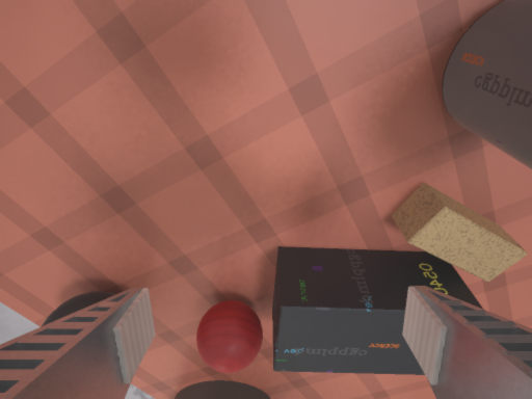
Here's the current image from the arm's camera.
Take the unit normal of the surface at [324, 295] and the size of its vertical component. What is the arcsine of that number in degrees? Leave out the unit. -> 0
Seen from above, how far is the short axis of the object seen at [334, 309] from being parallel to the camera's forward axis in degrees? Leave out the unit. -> 3
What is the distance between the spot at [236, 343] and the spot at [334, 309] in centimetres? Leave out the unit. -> 6.6
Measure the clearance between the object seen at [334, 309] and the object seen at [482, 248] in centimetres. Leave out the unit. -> 0.6
